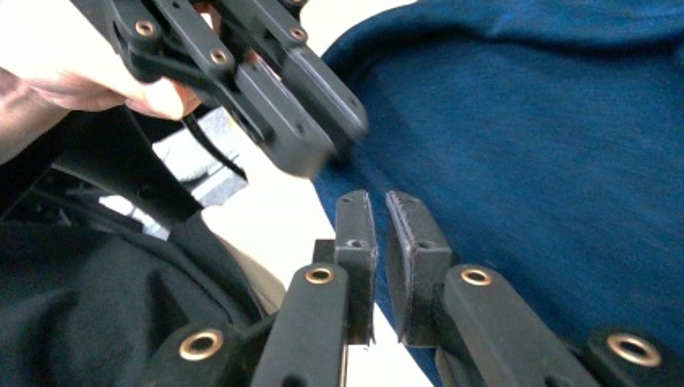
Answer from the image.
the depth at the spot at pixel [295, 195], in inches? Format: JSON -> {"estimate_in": 7.2}
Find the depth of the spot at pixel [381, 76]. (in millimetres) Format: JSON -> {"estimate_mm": 186}
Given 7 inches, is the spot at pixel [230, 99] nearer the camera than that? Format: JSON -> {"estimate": true}
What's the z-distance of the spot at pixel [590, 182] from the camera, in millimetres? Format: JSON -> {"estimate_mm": 120}
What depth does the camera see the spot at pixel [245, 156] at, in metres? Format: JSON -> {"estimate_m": 0.215}
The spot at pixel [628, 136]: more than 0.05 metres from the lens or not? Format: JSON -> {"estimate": true}
